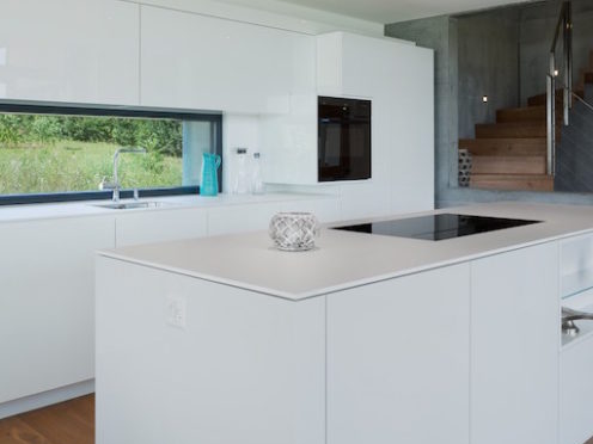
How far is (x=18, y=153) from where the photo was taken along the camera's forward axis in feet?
12.1

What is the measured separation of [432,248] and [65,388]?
2.07 metres

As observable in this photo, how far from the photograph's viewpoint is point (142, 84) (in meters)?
3.62

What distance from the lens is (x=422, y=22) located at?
5.34 m

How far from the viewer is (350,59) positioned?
455cm

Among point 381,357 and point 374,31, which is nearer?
point 381,357

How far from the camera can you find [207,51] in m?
3.93

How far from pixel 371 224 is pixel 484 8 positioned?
286 cm

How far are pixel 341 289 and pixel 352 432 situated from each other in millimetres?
345

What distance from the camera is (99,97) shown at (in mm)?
3448

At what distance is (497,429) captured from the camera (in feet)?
6.95

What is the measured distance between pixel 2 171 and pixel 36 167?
204 mm

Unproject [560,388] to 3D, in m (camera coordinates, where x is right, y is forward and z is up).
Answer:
(0.95, 2.45, -0.60)

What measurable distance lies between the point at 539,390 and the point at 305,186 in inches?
102

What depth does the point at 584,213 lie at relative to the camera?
10.9ft

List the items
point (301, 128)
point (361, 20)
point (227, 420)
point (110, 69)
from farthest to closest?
point (361, 20) > point (301, 128) > point (110, 69) > point (227, 420)

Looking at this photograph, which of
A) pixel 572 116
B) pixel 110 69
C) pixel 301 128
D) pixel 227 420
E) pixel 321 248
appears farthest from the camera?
pixel 572 116

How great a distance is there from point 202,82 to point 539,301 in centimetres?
240

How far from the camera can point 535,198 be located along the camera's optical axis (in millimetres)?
5102

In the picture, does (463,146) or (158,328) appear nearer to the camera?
(158,328)

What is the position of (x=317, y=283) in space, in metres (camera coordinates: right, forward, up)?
(0.05, 1.57, -0.14)

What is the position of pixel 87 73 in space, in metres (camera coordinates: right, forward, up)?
(-1.08, 3.38, 0.77)

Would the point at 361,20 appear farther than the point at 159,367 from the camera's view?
Yes
